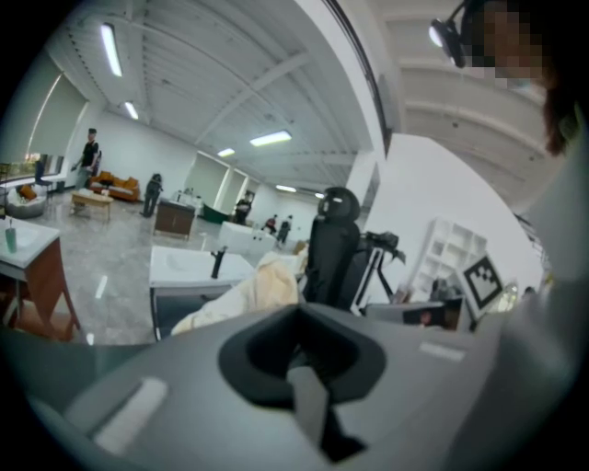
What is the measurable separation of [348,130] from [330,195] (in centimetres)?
194.1

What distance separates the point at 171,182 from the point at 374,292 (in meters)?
6.11

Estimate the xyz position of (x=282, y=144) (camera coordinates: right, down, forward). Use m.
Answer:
(-0.327, -2.193, 2.973)

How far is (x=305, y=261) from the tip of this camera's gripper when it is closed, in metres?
1.25

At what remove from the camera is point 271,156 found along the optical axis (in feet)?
12.50

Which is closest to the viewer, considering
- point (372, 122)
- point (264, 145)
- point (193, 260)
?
point (193, 260)

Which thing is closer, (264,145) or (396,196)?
(396,196)

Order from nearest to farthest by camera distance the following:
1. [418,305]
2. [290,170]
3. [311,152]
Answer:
[418,305] < [311,152] < [290,170]

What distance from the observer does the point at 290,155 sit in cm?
333.8

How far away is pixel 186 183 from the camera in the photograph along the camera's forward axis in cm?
401.3

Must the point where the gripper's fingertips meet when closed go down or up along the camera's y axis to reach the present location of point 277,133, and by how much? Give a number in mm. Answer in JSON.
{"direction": "up", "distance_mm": 1797}

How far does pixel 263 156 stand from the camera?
405.9cm

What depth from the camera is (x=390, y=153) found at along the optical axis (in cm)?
235.0

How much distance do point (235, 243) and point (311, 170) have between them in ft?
9.74

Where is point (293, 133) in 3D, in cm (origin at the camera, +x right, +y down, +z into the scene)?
(-6.4, -188.6, 221.6)

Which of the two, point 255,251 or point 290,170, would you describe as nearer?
point 255,251

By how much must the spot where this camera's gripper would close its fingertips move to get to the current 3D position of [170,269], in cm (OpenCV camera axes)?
(-68.4, 13.1, 47.2)

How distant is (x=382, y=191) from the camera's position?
2.38 m

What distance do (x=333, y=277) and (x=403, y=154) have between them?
3.21m

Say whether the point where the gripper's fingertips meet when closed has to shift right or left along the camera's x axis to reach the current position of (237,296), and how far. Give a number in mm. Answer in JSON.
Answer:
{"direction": "left", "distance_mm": 133}

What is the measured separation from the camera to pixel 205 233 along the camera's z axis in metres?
3.62

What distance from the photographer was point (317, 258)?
0.86 meters

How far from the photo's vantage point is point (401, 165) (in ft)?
7.22

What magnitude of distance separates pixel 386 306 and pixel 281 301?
23.1cm

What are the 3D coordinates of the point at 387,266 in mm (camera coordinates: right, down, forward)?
(830, 278, 1113)

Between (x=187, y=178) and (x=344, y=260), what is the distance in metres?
5.77

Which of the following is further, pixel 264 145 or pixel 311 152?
pixel 264 145
